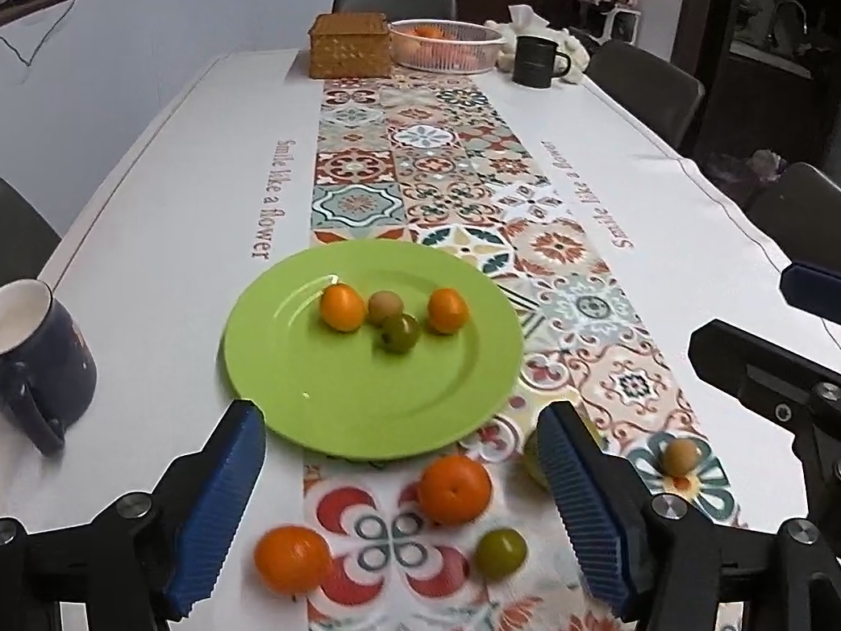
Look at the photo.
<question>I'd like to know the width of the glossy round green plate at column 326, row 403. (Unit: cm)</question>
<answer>roughly 21.9 centimeters</answer>
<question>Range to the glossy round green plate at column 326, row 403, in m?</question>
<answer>roughly 0.326 meters</answer>
